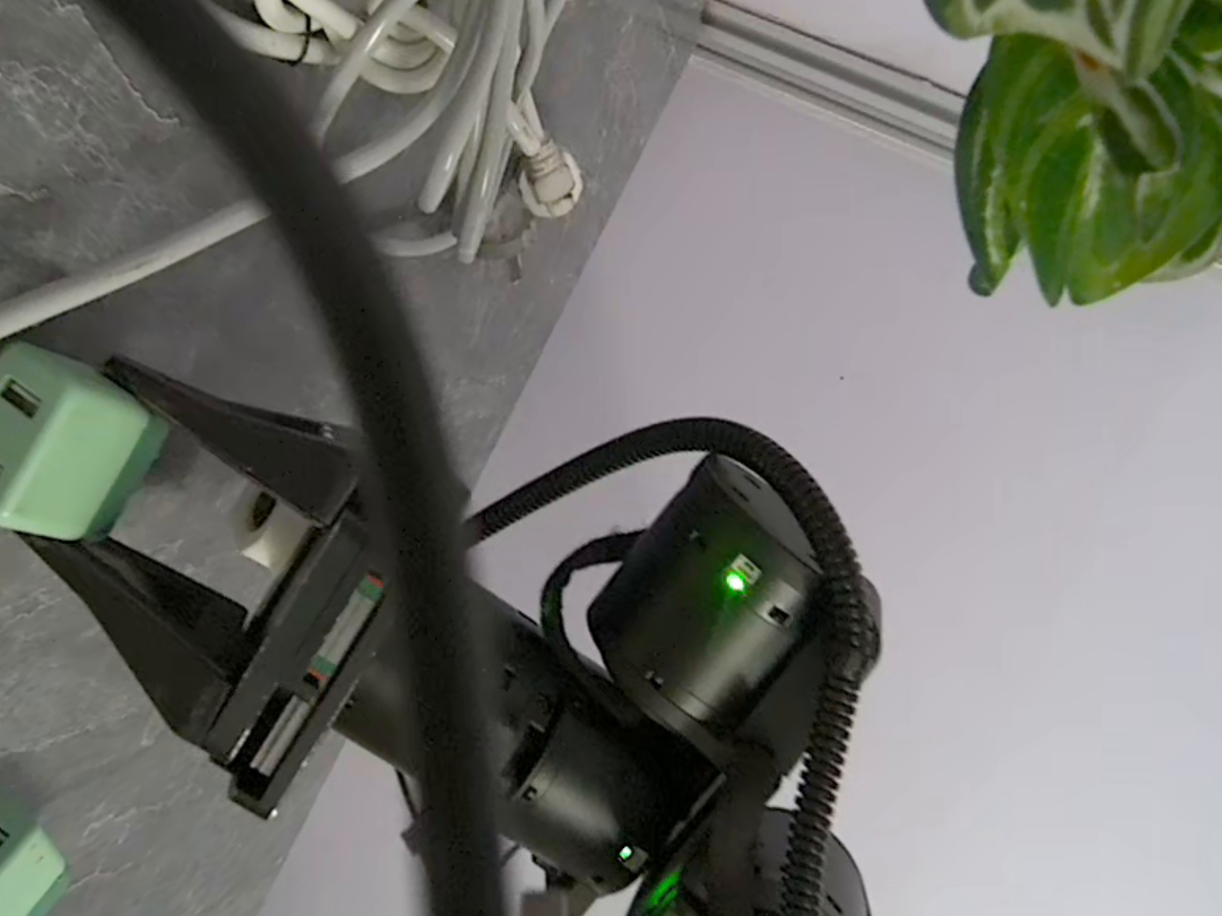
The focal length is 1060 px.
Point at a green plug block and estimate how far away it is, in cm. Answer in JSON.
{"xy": [49, 451], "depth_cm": 24.5}
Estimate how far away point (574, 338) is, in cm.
78.2
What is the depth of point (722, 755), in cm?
27.6
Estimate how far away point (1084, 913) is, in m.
0.675
